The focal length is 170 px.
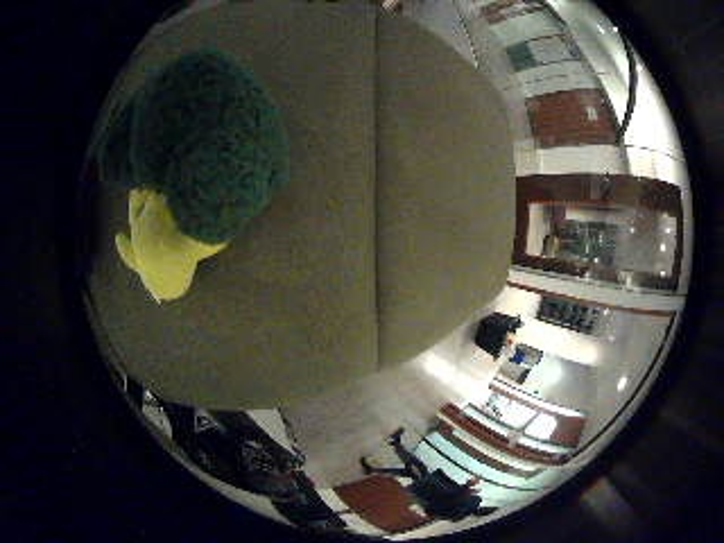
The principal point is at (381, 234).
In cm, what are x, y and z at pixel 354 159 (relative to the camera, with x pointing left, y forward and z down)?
(3.3, 17.8, -8.1)

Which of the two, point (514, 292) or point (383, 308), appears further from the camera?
point (514, 292)

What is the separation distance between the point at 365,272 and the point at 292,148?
158mm

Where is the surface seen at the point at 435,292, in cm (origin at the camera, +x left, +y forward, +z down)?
(-9.2, 28.2, 10.9)

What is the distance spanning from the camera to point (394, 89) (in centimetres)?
19.6

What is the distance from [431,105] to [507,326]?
1.84 m

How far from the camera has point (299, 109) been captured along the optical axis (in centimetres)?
13.8

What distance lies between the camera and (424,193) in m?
0.24

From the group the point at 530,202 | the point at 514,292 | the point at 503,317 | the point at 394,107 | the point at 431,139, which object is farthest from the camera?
the point at 514,292

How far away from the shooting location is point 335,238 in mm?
176

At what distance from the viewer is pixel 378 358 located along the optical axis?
0.23m

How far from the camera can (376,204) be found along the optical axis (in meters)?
0.20

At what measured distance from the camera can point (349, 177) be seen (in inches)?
7.00

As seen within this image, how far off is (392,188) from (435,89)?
225 mm

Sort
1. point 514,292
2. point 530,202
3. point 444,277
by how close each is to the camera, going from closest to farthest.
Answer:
point 444,277
point 530,202
point 514,292

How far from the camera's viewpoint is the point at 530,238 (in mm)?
1303

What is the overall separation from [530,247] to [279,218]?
1938 millimetres

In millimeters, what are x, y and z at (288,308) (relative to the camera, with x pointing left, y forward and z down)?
(100, 153, 81)

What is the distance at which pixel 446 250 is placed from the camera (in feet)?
0.94

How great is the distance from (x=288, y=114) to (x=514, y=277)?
1.80m

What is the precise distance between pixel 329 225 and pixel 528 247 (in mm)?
1848

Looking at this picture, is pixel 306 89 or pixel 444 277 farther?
pixel 444 277

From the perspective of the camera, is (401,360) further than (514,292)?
No
